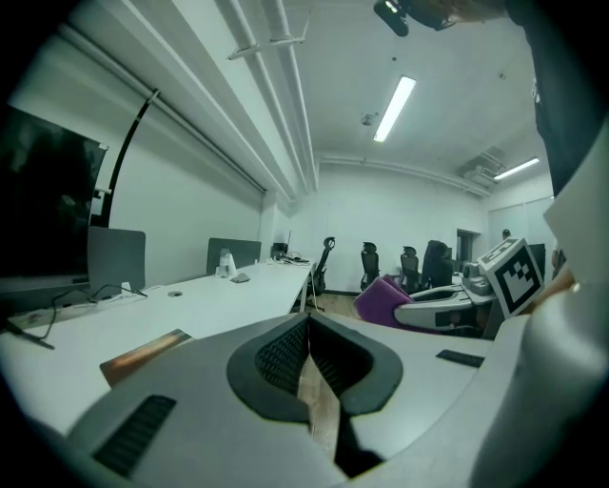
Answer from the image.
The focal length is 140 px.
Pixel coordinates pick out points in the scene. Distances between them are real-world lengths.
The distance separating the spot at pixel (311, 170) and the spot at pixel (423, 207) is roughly 280.4 cm.
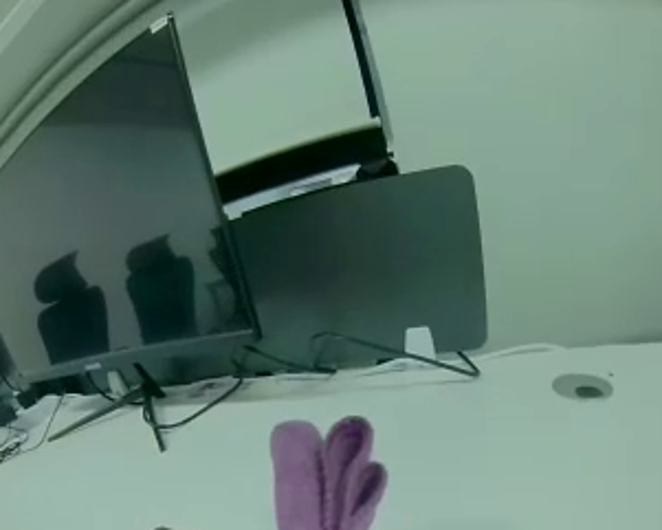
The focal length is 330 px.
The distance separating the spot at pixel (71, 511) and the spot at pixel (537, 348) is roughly 62.4 cm.
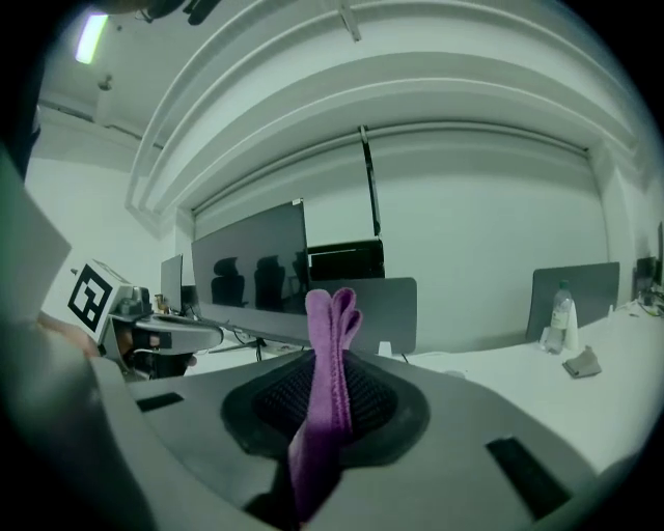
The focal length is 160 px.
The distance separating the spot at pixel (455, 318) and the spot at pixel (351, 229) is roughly 65.1 cm.
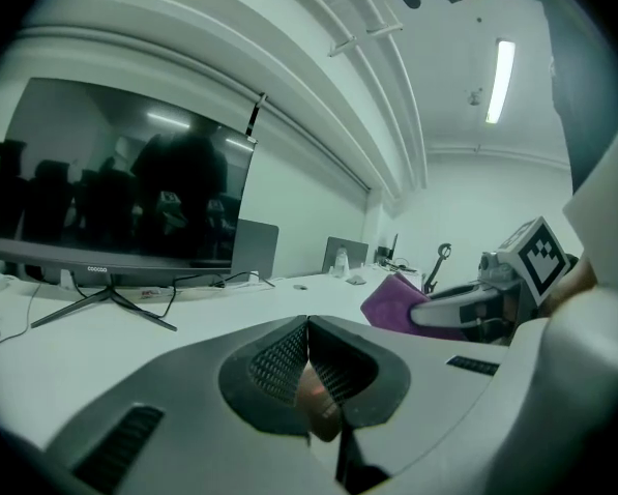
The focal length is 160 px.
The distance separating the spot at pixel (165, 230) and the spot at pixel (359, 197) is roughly 195.6 cm.
